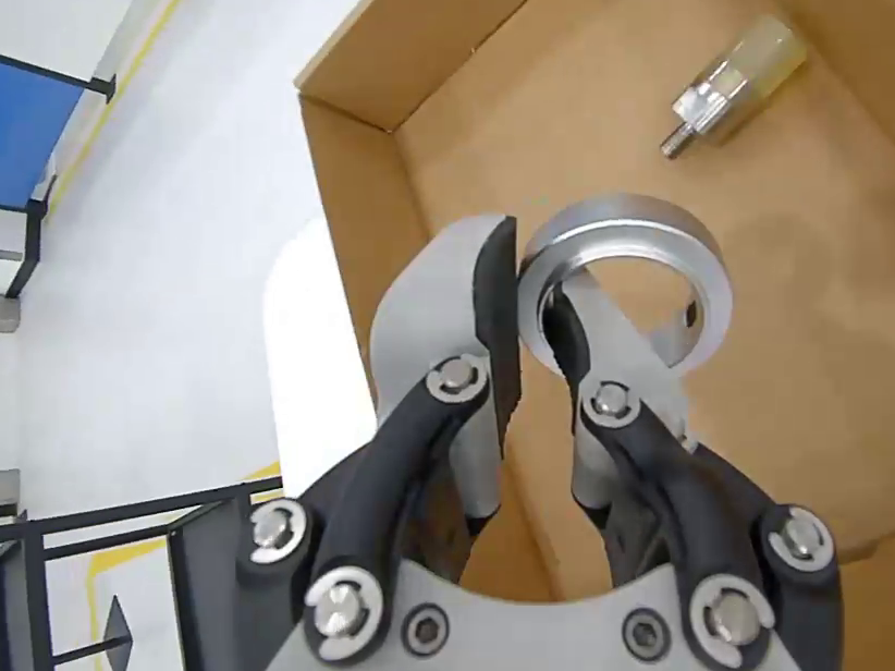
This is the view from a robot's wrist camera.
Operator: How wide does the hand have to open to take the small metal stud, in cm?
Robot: 2.4cm.
